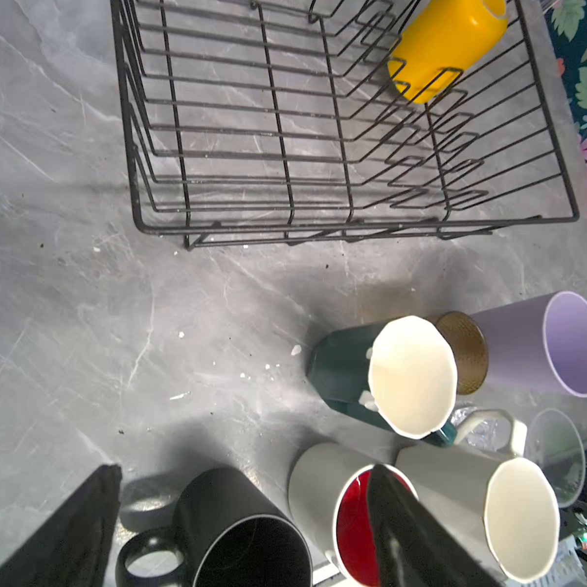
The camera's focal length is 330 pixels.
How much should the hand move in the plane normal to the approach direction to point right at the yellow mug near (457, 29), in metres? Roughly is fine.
Shift 0.22 m to the right and 0.17 m up.
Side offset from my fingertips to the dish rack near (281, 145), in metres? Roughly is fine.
0.05 m to the right, approximately.
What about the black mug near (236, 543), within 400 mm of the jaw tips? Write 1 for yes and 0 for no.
1
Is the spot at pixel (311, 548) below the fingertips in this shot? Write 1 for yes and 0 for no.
1.
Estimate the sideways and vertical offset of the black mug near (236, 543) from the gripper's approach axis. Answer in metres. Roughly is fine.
Aligning the claw with the black mug near (236, 543) in gripper coordinates takes 0.01 m to the left and 0.22 m down.
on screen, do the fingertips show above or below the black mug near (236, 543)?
In the photo, the fingertips are above the black mug near (236, 543).
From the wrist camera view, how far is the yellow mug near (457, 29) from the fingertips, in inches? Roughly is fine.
It's 18 in.
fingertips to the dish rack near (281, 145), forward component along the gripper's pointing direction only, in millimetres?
339 mm from the fingertips.
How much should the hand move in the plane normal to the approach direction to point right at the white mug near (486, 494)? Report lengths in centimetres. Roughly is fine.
Aligning the claw with the white mug near (486, 494) in the gripper frame takes 19 cm to the right and 15 cm down.
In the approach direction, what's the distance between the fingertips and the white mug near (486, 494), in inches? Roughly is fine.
Still 4 in.
